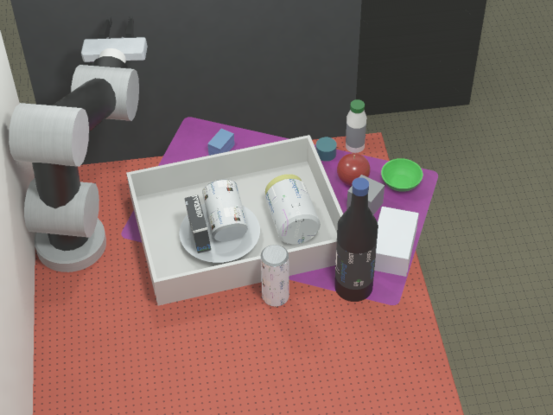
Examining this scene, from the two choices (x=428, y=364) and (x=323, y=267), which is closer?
(x=428, y=364)

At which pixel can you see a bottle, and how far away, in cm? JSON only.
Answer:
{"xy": [356, 127], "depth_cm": 229.6}

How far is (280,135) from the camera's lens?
110.57 inches

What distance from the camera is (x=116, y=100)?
86.41 inches

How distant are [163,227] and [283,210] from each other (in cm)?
26.5

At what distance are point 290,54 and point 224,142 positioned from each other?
0.389 m

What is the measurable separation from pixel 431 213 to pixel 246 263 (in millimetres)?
1380

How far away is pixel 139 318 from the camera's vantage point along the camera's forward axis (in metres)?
2.065

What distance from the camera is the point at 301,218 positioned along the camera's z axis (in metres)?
2.116

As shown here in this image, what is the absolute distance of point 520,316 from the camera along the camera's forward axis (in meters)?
3.064

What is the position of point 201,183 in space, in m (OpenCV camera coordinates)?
(-0.162, -0.051, 2.295)

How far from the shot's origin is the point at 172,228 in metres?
2.211

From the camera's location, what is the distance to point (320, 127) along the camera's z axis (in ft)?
9.213

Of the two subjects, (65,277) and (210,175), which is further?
(210,175)

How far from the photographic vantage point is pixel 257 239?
2161mm

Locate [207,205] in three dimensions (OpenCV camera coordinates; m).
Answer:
(-0.140, -0.004, 2.158)

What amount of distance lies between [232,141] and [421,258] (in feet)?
3.442

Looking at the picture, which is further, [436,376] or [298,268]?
[298,268]
